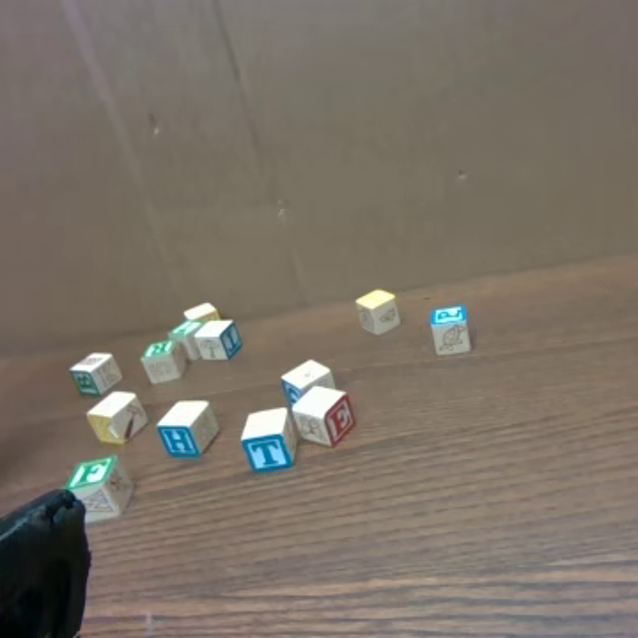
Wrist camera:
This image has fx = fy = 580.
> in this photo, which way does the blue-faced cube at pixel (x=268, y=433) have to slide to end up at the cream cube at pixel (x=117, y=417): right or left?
left
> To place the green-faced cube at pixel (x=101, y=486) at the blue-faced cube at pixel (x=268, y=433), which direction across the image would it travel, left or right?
right
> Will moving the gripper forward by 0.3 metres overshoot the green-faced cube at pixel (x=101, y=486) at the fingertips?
yes
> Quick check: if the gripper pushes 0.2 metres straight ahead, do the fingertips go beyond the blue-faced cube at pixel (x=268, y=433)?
no
